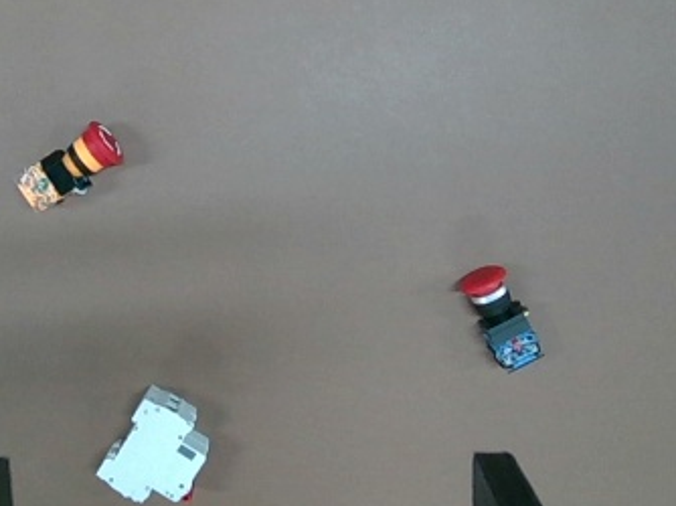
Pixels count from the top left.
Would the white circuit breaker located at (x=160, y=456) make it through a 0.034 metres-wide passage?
no
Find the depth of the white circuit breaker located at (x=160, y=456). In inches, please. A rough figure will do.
24 inches
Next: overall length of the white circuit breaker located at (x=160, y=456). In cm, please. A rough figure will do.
8 centimetres
